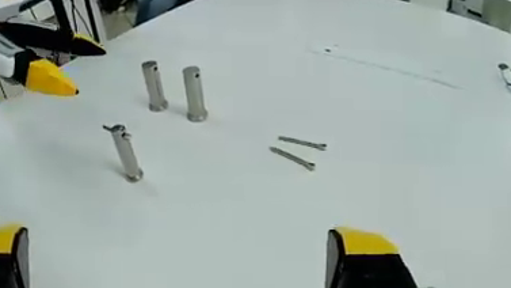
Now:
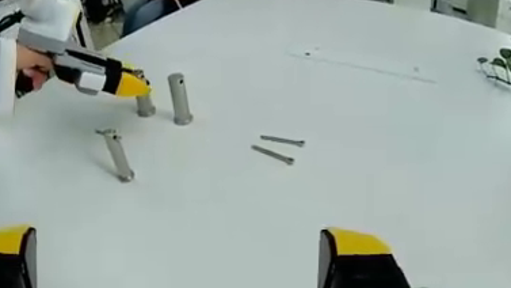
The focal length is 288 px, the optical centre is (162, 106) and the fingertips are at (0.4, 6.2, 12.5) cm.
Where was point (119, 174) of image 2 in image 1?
[127, 173]
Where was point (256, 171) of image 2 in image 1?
[273, 174]
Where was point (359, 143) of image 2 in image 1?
[380, 147]
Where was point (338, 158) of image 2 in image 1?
[358, 162]
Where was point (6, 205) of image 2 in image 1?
[7, 199]
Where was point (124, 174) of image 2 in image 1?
[132, 173]
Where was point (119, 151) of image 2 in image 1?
[128, 149]
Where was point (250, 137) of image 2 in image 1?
[267, 138]
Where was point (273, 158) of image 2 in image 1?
[293, 162]
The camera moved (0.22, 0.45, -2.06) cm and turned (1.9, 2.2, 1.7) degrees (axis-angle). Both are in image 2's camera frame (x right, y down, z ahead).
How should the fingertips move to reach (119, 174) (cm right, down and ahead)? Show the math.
In image 1: (127, 173)
Lens distortion: too large to triangulate
Estimated depth ≈ 30.0 cm
Right of the camera ≈ -4.6 cm
Down from the camera ≈ 7.3 cm
Offset = (right, down, depth) - fingertips = (-4.6, 7.3, 30.0) - (0.4, 6.2, 12.5) = (-5.0, 1.1, 17.5) cm
Is that point where the fingertips would close? no
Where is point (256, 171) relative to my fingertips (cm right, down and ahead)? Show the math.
In image 1: (273, 174)
Lens distortion: small
Corrected for the turn = (273, 174) rotated by (-1.9, -2.2, -1.7) degrees = (263, 180)
Shift in y = 180 - 171 = 9 px, too small to triangulate
Estimated depth ≈ 27.7 cm
Right of the camera ≈ 9.5 cm
Down from the camera ≈ 6.7 cm
Offset = (right, down, depth) - fingertips = (9.5, 6.7, 27.7) - (0.4, 6.2, 12.5) = (9.1, 0.5, 15.2) cm
Is that point where the fingertips would close? no
